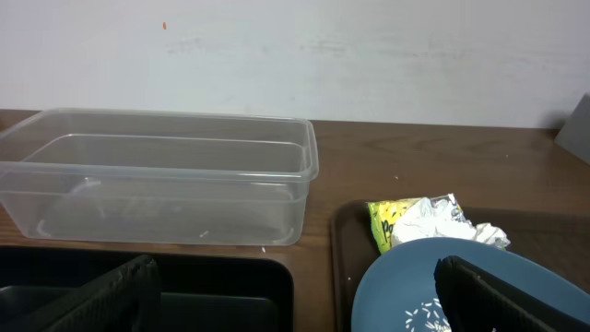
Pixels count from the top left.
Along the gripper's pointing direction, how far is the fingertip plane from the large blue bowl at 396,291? Still 113 mm.
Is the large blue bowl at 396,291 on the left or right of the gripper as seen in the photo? Right, that's it.
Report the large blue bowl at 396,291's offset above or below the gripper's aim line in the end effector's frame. You'd move 138 mm down.
